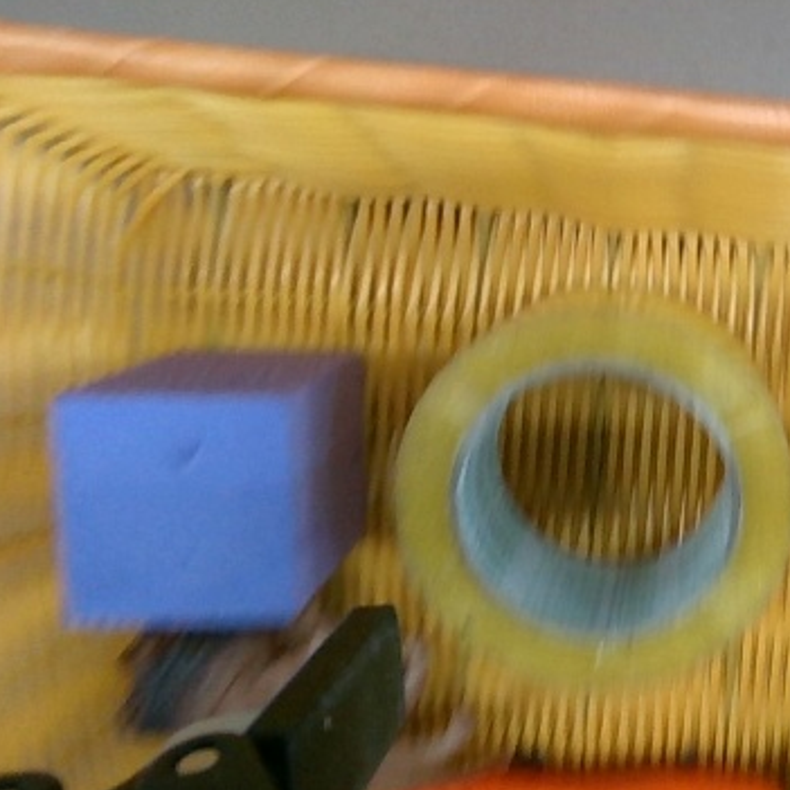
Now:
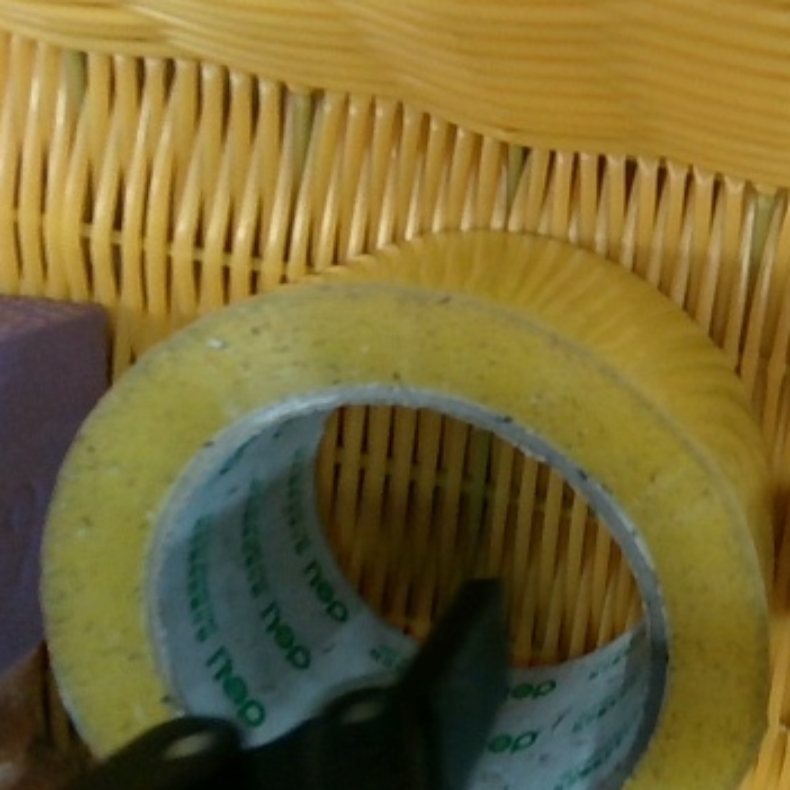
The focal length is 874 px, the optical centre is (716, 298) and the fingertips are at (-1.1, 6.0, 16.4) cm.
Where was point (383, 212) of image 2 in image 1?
[536, 277]
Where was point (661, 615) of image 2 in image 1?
[737, 473]
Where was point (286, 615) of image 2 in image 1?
[499, 519]
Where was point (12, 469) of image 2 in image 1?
[337, 447]
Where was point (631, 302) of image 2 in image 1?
[693, 319]
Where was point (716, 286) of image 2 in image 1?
[737, 305]
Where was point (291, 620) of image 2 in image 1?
[501, 522]
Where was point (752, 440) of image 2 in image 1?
[768, 392]
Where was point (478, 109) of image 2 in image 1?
[596, 211]
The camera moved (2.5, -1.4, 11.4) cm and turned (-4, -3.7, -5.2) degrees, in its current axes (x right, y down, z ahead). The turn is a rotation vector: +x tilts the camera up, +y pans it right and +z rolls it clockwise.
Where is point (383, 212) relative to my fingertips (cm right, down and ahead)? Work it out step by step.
Match in image 1: (536, 277)
Lens distortion: small
With the camera's turn undone = (536, 277) rotated by (4, 3.7, 5.2) degrees = (599, 203)
Disparity in x = 599 - 383 = 216 px
Pixels from centre = 599 - 716 = -117 px
Depth = (focal length * move right - pixels from centre * move ahead) / disparity = (874 * 2.5 - (-117) * 11.4) / 216 = (2185 - (-1333.8)) / 216 = 3518.8 / 216 = 16.3 cm
Right of the camera = (x - centre x) * depth / focal length = (383 - 716) * 16.3 / 874 = -6.2 cm
Down from the camera = (y - centre y) * depth / focal length = (212 - 298) * 16.3 / 874 = -1.6 cm
From the fingertips = (right, down, depth) - fingertips = (-6.2, -1.6, 16.3) - (-1.1, 6.0, 16.4) = (-5.1, -7.6, -0.1) cm
Would closing now pinch that exact spot? no
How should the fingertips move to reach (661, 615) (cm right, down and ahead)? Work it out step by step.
Match in image 1: (737, 473)
Lens distortion: small
With the camera's turn undone = (737, 473) rotated by (4, 3.7, 5.2) degrees = (780, 415)
Disparity in y = 415 - 615 = -200 px
Pixels from centre = 415 - 298 = 117 px
Depth = (focal length * move down - pixels from centre * move ahead) / disparity = (874 * (-1.4) - 117 * 11.4) / (-200) = (-1223.6 - 1333.8) / (-200) = -2557.4 / (-200) = 12.8 cm
Right of the camera = (x - centre x) * depth / focal length = (661 - 716) * 12.8 / 874 = -0.8 cm
Down from the camera = (y - centre y) * depth / focal length = (615 - 298) * 12.8 / 874 = 4.6 cm
From the fingertips = (right, down, depth) - fingertips = (-0.8, 4.6, 12.8) - (-1.1, 6.0, 16.4) = (0.3, -1.4, -3.6) cm
Would closing now pinch that exact spot? maybe
